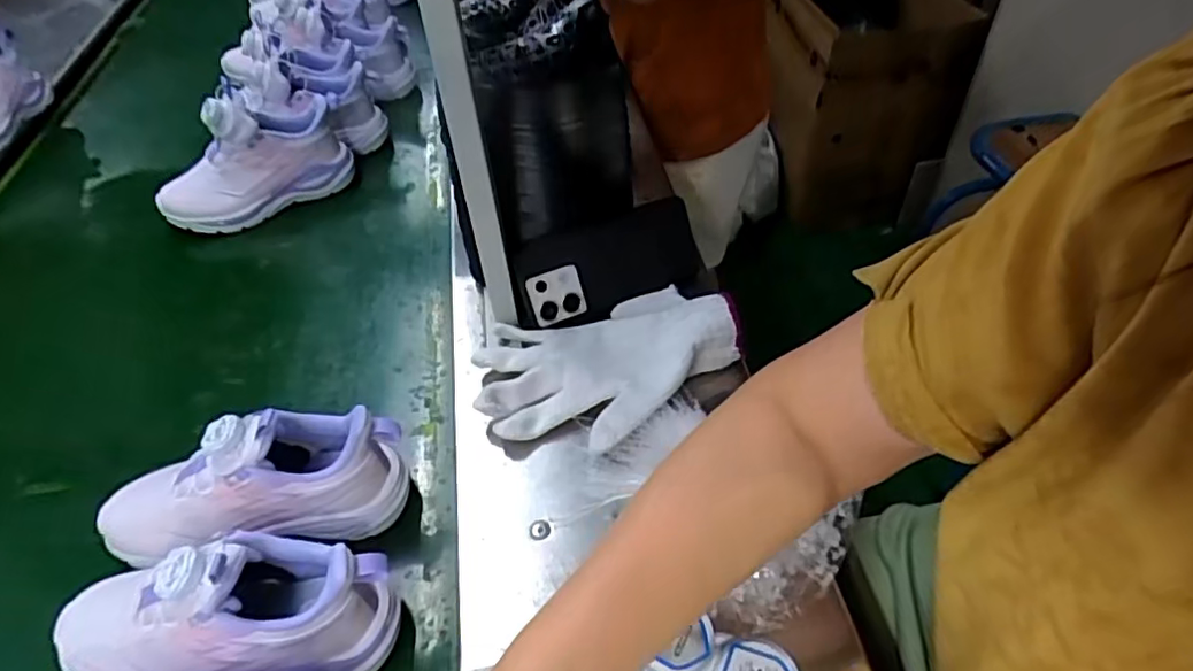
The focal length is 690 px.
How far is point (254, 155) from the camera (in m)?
0.750
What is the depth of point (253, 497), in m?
0.441
